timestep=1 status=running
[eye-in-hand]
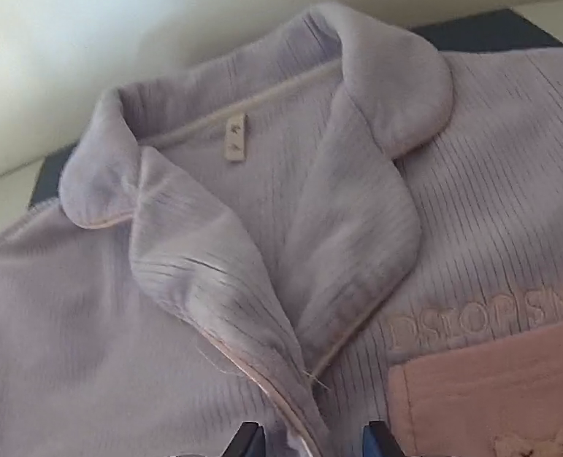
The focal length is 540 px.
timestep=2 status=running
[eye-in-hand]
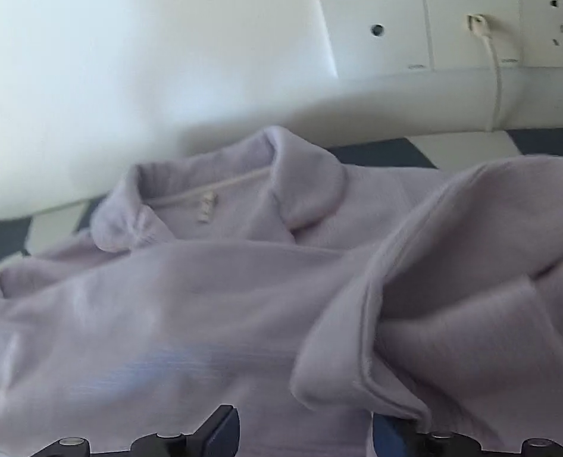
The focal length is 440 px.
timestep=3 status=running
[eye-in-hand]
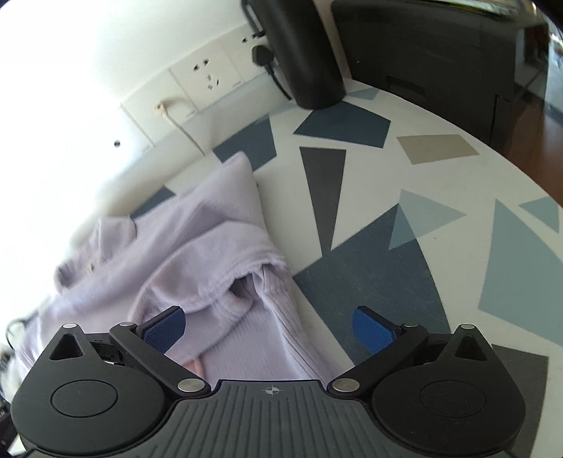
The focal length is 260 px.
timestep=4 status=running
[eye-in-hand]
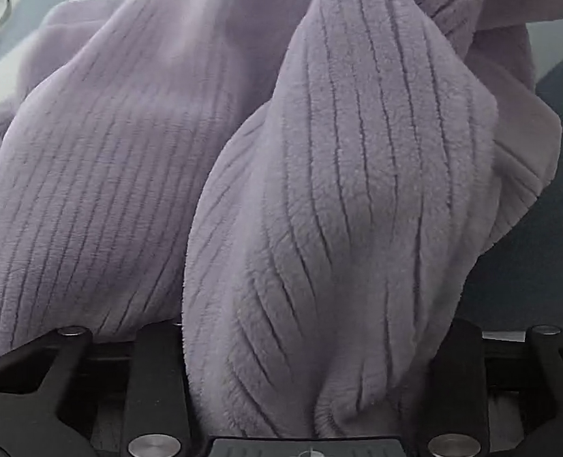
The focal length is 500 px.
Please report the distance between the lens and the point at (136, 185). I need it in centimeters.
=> I'd say 9.1 centimetres.
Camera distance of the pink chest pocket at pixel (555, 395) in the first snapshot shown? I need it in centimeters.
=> The pink chest pocket at pixel (555, 395) in the first snapshot shown sits about 15.8 centimetres away.
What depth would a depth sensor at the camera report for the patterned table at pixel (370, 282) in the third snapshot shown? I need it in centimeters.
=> Approximately 19.7 centimetres.
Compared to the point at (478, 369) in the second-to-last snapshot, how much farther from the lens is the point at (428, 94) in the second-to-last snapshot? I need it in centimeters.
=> 21.5 centimetres farther.
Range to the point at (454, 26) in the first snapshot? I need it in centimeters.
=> I'd say 31.6 centimetres.
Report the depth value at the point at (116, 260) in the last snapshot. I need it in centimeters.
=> Approximately 9.2 centimetres.
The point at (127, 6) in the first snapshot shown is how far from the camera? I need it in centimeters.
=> Roughly 32.9 centimetres from the viewpoint.
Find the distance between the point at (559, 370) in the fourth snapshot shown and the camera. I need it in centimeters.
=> Close to 7.2 centimetres.
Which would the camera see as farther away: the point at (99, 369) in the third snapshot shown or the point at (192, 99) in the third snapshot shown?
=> Farther: the point at (192, 99) in the third snapshot shown
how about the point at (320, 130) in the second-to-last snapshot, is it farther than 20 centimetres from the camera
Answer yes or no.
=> Yes
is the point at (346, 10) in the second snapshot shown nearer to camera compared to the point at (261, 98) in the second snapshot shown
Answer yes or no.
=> Yes
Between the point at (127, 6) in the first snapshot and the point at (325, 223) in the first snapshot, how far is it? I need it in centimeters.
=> roughly 21.6 centimetres
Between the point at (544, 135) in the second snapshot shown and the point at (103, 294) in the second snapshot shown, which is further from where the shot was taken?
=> The more distant is the point at (544, 135) in the second snapshot shown.
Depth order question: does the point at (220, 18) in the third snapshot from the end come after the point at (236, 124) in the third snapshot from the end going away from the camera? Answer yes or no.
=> No
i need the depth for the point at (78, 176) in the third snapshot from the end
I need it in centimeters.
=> Approximately 47.9 centimetres.
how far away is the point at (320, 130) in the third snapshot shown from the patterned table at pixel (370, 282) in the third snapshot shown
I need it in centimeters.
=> They're about 21.9 centimetres apart.
